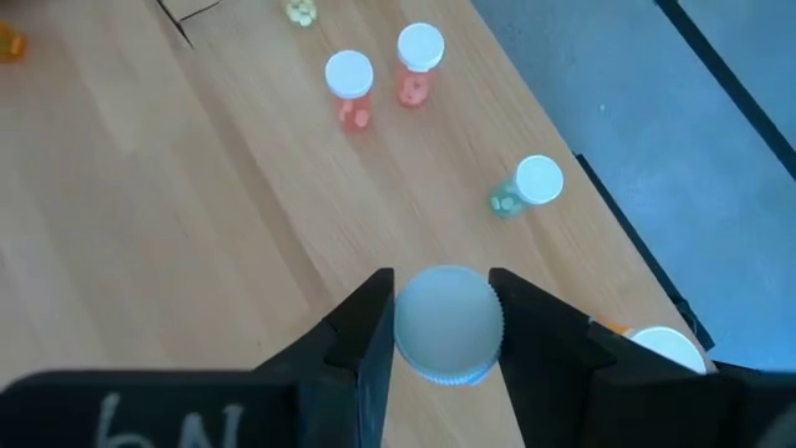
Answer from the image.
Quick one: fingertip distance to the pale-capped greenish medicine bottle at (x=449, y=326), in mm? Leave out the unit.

21

